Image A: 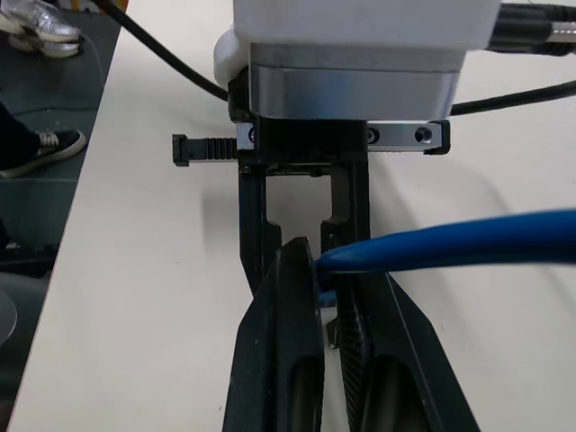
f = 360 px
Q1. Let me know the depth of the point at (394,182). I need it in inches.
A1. 8.2

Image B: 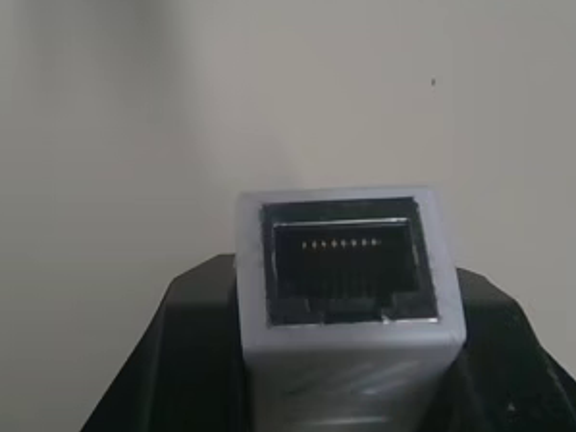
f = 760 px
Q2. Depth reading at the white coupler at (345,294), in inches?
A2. 2.8

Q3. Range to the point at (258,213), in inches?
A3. 3.0

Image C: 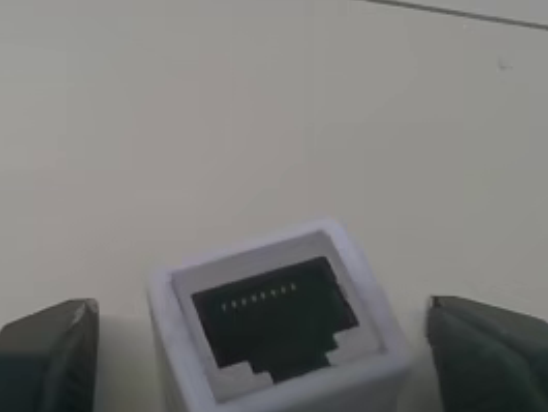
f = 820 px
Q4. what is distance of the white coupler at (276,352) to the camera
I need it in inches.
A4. 3.4

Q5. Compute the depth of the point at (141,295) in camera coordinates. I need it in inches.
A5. 4.6

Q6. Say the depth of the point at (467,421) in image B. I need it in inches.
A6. 2.7

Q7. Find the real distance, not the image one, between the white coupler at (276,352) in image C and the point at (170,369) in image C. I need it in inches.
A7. 0.5

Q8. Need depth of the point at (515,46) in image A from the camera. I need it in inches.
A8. 3.3

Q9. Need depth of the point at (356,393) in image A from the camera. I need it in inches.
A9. 2.6

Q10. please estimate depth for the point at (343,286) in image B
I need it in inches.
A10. 2.8

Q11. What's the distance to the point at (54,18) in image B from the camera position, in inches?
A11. 5.1

